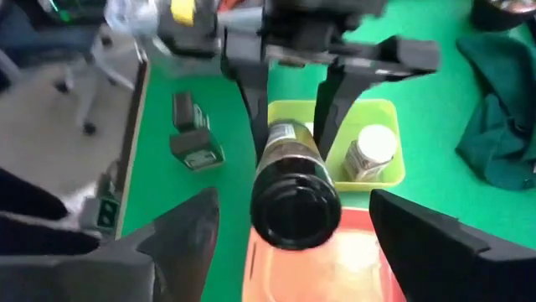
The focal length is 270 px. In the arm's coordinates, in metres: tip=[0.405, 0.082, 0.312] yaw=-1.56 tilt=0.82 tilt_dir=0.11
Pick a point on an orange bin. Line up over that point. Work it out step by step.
Orange bin: pixel (339, 272)
Where the gripper would land: (297, 209)
Gap right in the image ≈ 0.051 m
Gap up in the image ≈ -0.016 m
Image right, in the arm's axes = (cos(yaw), sin(yaw)) = (cos(-1.56), sin(-1.56)) = (0.011, -1.000)
Image up, in the arm's axes = (-sin(yaw), cos(yaw)) = (1.000, 0.011)
Move = gap right * image right + gap up * image up = 0.051 * (0.011, -1.000) + (-0.016) * (1.000, 0.011) = (-0.015, -0.051) m
New position = tip + move = (0.405, 0.082) + (-0.015, -0.051) = (0.390, 0.031) m
Distance to move = sqrt((-0.015)^2 + (-0.051)^2) = 0.053 m
Lined up already (within 0.02 m)? 0.053 >= 0.02, so no
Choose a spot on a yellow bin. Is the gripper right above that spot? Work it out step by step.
Yellow bin: pixel (371, 111)
Where the gripper would land: (297, 209)
Gap right in the image ≈ 0.117 m
Gap up in the image ≈ 0.209 m
Image right, in the arm's axes = (cos(yaw), sin(yaw)) = (cos(-1.56), sin(-1.56)) = (0.011, -1.000)
Image up, in the arm's axes = (-sin(yaw), cos(yaw)) = (1.000, 0.011)
Move = gap right * image right + gap up * image up = 0.117 * (0.011, -1.000) + 0.209 * (1.000, 0.011) = (0.210, -0.115) m
New position = tip + move = (0.405, 0.082) + (0.210, -0.115) = (0.615, -0.033) m
Distance to move = sqrt(0.210^2 + (-0.115)^2) = 0.239 m
Lined up (within 0.02 m)? 0.239 >= 0.02, so no
